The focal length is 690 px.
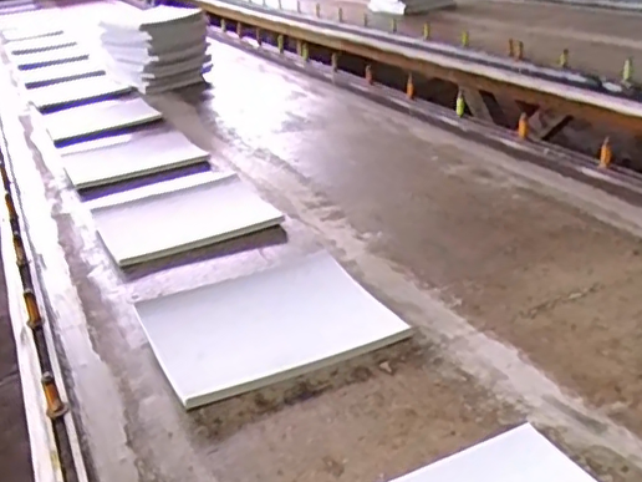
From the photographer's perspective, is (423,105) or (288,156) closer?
(288,156)

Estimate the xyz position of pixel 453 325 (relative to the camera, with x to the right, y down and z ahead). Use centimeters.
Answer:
(15.7, 10.0, 83.4)

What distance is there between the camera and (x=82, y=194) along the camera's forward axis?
127.1 cm

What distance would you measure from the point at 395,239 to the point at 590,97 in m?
0.910

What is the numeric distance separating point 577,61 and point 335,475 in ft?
4.517

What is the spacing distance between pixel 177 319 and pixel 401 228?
0.404 m

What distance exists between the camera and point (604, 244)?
986 mm

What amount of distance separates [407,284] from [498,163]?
49.0 cm

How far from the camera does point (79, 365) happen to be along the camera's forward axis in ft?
2.632

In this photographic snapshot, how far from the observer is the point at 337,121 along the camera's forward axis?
67.03 inches

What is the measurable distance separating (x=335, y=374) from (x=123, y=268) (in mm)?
421

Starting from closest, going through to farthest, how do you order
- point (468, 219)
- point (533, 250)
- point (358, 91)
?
1. point (533, 250)
2. point (468, 219)
3. point (358, 91)

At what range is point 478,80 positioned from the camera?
2100 mm

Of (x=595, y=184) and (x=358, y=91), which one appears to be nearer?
(x=595, y=184)

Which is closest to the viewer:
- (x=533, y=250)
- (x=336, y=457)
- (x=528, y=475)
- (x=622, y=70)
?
(x=528, y=475)

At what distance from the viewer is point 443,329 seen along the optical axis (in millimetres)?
829

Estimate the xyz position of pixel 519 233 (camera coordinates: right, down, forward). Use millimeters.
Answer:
(290, -11, 1035)

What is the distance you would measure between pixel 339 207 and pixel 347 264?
0.234 m

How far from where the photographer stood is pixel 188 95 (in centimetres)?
213.1

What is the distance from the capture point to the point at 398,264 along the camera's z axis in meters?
0.969

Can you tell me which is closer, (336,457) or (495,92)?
(336,457)

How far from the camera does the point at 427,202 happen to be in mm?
1176

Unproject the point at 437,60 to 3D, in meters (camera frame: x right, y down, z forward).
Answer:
(0.355, -0.553, 2.150)
